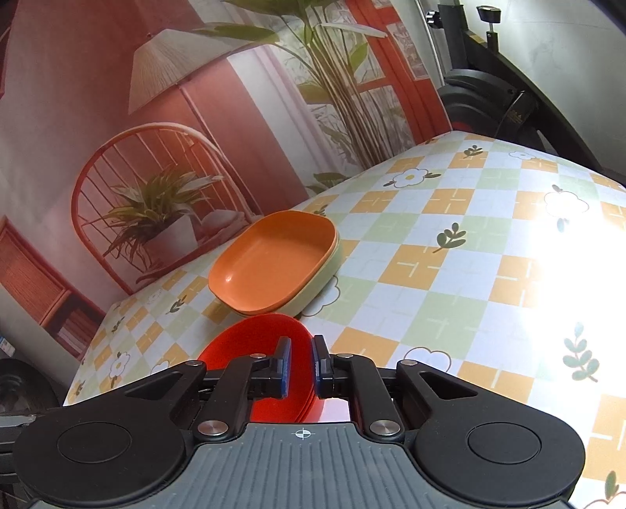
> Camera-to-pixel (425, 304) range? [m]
0.235 m
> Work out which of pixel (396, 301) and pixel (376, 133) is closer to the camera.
pixel (396, 301)
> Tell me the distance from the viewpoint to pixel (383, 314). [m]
0.251 m
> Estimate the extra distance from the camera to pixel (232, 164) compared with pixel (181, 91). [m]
0.125 m
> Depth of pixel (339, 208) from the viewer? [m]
0.436 m
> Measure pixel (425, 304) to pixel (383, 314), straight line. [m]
0.039 m
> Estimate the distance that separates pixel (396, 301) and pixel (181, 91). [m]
0.556 m
